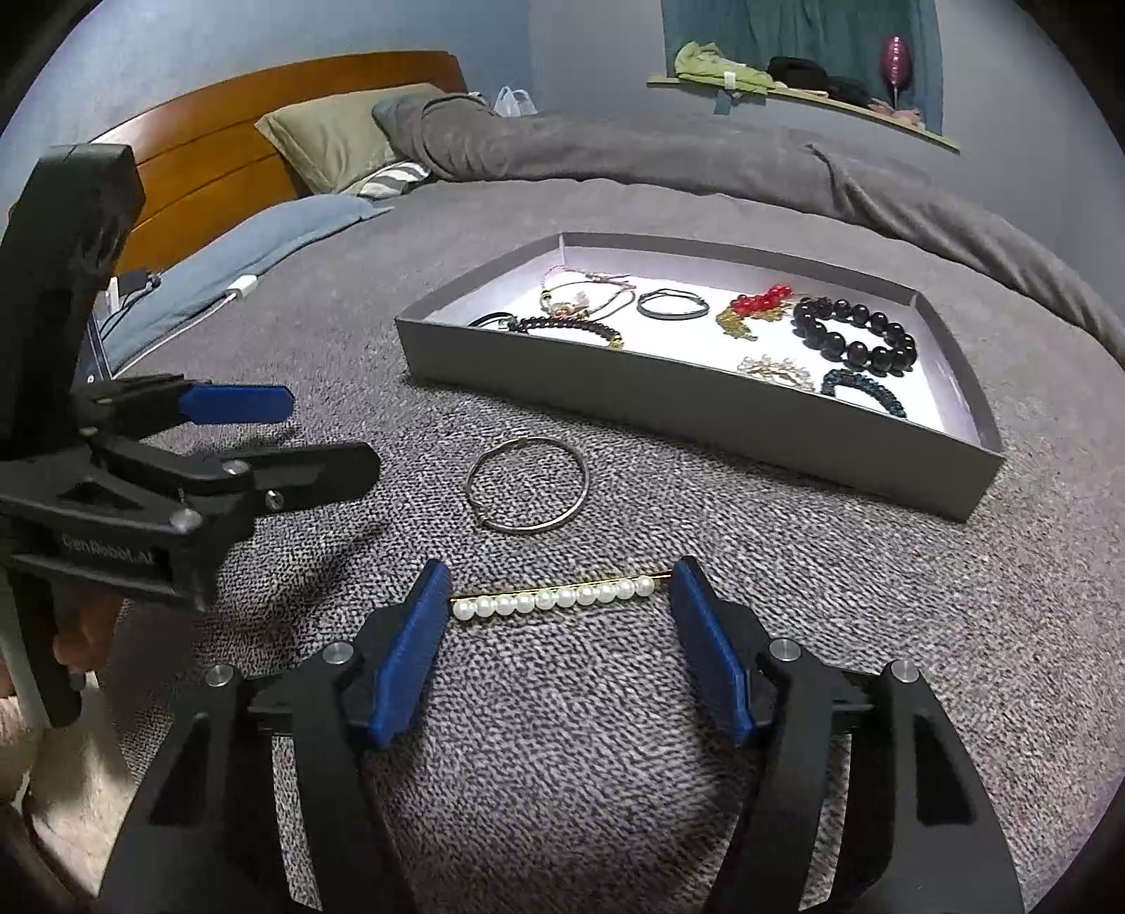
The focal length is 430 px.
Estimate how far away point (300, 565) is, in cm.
13.4
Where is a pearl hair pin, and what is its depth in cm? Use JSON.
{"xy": [615, 588], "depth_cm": 11.6}
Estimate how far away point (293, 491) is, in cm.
9.9
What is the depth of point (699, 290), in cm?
29.0
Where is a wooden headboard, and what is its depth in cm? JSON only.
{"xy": [244, 176], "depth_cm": 75.2}
